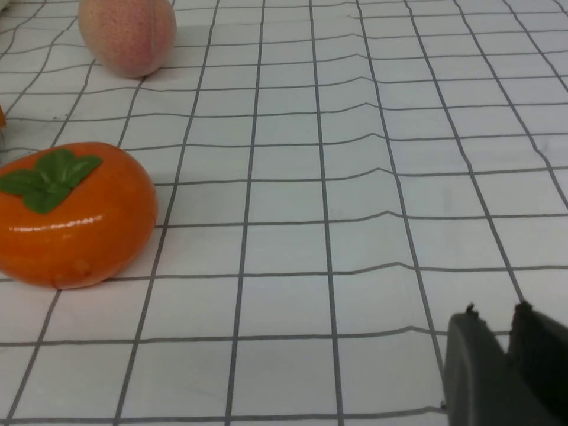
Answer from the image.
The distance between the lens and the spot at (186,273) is 28.5 centimeters.
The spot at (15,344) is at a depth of 25.8 centimeters.
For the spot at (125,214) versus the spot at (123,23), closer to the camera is the spot at (125,214).
